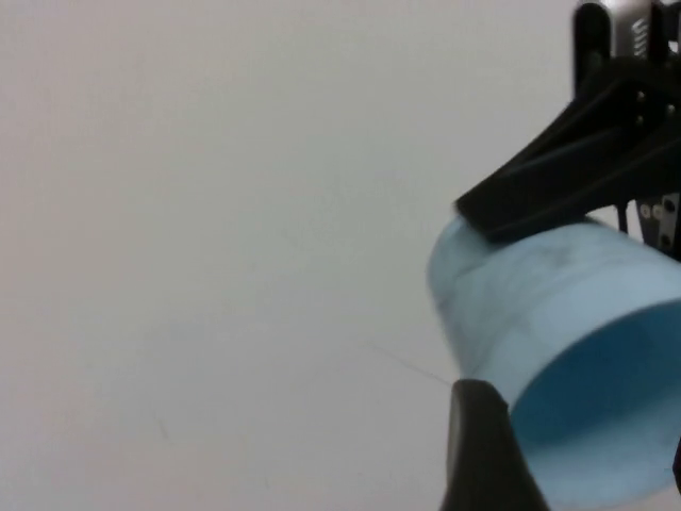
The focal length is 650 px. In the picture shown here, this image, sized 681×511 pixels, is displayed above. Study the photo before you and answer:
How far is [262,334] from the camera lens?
0.41 meters

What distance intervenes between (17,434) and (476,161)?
13.03 inches

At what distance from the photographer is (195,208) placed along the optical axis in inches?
15.76

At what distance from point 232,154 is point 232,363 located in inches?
5.14

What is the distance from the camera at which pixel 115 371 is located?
393mm

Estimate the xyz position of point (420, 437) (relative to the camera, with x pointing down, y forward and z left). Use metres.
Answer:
(0.116, 0.431, -0.052)

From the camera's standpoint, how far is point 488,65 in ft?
1.43

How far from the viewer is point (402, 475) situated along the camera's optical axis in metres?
0.43

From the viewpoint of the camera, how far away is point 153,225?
39.6cm

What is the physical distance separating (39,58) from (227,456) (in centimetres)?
26.4

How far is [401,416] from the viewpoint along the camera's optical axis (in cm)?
42.9

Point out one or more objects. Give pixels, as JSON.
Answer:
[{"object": "cup", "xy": [576, 351]}]

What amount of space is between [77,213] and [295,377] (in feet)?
0.54

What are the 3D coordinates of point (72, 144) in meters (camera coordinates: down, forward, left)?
(-0.070, 0.386, 0.160)

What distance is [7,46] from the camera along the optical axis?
378mm
